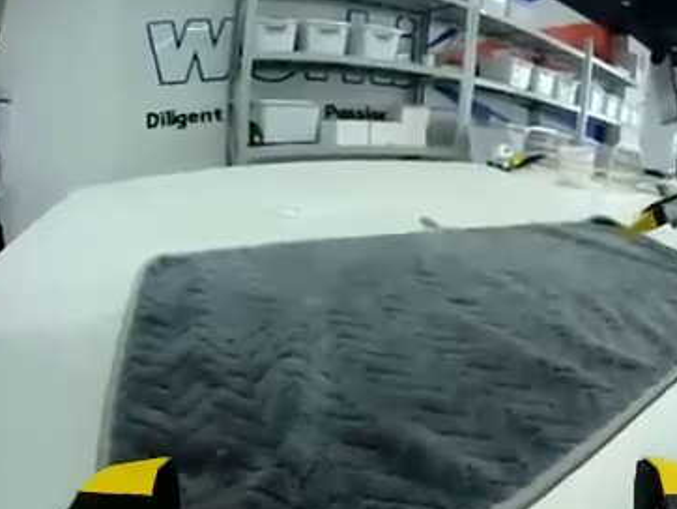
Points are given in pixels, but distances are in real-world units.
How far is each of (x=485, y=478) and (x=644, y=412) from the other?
121 millimetres

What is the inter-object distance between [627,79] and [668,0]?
1223mm

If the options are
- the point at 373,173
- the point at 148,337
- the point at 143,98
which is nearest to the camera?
the point at 148,337

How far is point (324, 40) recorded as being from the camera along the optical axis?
220.7 centimetres

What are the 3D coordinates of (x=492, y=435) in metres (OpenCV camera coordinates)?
(0.071, 0.086, 0.163)

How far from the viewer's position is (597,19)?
3591 millimetres

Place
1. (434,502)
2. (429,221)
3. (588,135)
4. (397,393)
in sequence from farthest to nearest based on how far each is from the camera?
(588,135) → (429,221) → (397,393) → (434,502)

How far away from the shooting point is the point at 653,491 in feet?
0.211

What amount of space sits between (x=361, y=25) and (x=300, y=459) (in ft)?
8.494

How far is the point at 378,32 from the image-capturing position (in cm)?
226.0

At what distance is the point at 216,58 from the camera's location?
240.4 centimetres

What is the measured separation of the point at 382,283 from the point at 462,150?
249.7 centimetres

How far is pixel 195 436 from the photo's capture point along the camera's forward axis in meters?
0.161

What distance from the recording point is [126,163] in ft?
7.750

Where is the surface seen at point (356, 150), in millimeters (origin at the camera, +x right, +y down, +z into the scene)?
(100, -664, 2480)

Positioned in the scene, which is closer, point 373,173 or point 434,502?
point 434,502

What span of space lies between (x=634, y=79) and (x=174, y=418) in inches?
216.11

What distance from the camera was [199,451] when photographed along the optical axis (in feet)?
0.499

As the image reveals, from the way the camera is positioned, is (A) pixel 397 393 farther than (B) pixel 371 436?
Yes

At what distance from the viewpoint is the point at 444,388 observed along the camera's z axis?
0.199 m

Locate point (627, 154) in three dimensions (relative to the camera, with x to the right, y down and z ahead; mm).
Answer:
(1016, -395, 1119)

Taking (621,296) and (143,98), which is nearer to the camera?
(621,296)

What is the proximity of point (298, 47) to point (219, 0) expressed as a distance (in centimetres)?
73.6
